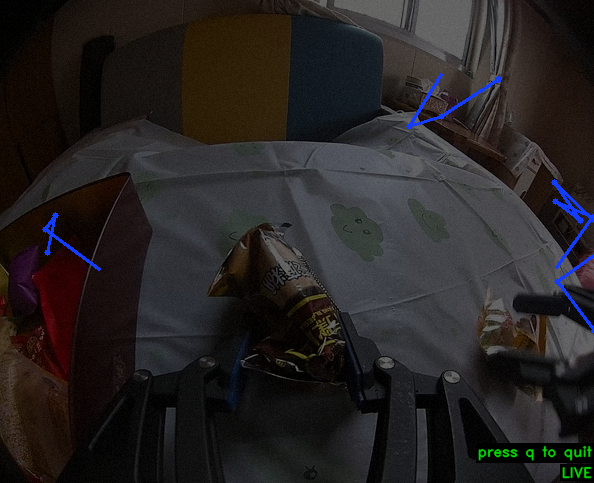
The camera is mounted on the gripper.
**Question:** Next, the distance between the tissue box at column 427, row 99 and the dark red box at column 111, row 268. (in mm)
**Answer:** It's about 1215 mm.

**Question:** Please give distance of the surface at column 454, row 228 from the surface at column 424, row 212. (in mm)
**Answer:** Estimated: 41 mm.

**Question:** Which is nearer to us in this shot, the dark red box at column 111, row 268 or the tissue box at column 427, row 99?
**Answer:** The dark red box.

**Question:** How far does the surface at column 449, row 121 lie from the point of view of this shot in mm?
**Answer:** It's 807 mm away.

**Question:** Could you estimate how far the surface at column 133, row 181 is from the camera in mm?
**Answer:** 200 mm or so.

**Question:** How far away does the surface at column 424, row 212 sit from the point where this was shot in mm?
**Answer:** The surface at column 424, row 212 sits about 226 mm away.

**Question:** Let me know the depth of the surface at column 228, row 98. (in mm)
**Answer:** Its depth is about 617 mm.

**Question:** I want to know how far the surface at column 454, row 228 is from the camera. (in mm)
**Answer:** That's 214 mm.

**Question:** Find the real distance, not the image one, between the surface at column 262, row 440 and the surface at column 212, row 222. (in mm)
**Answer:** Roughly 158 mm in a straight line.

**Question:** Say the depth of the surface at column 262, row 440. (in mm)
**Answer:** That's 83 mm.

